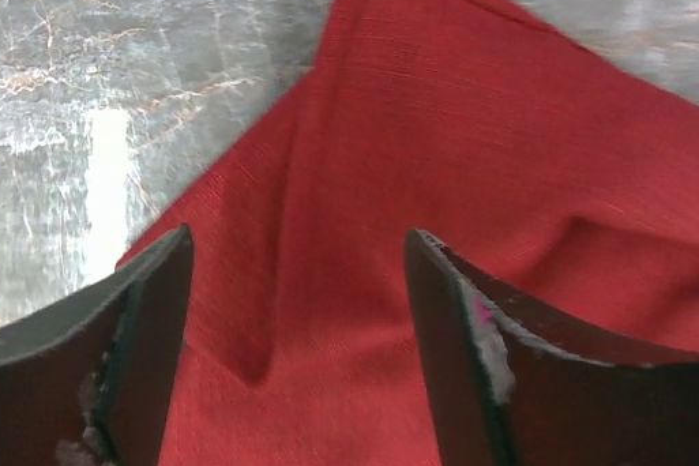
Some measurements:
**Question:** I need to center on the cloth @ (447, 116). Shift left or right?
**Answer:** right

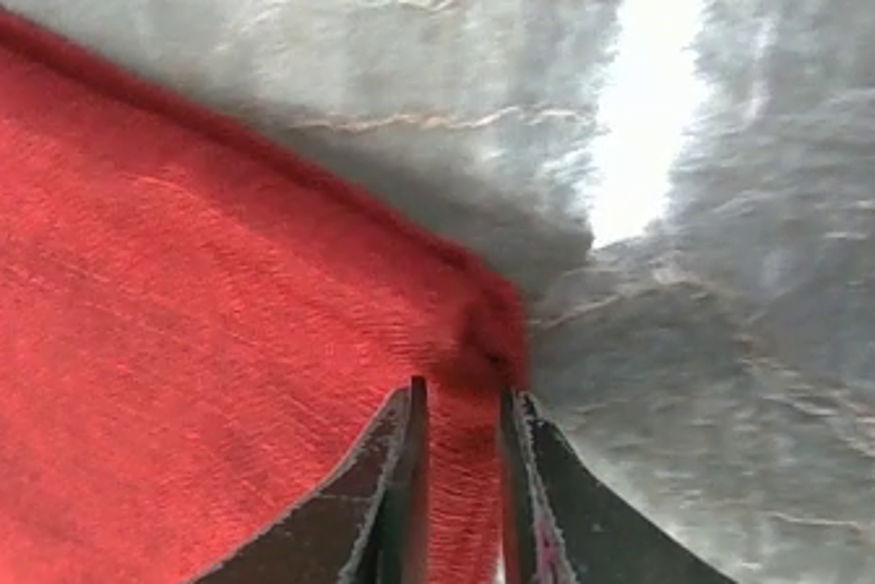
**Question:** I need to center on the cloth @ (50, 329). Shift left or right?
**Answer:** left

